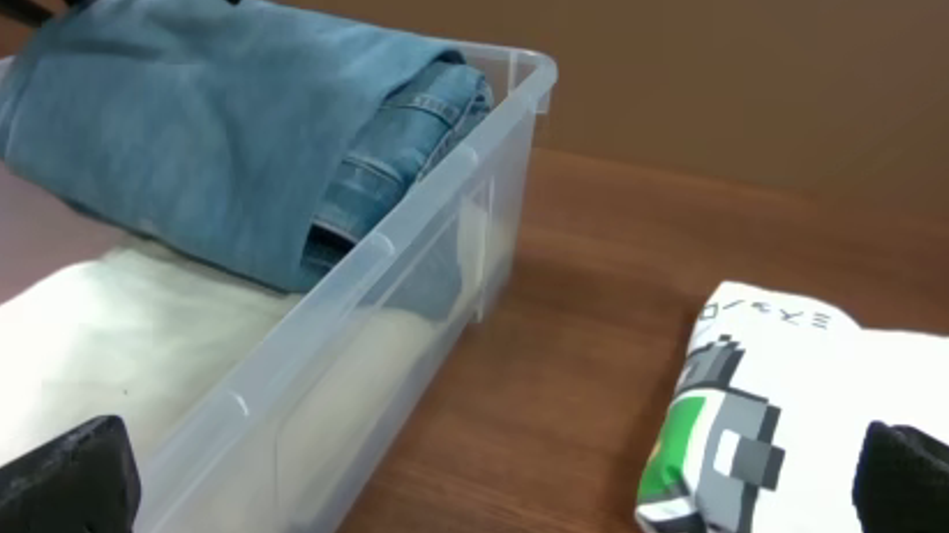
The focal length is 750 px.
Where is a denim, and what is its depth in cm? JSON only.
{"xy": [236, 128], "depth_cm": 34.7}
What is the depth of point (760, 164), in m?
0.609
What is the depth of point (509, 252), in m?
0.451
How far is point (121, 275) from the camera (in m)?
0.335
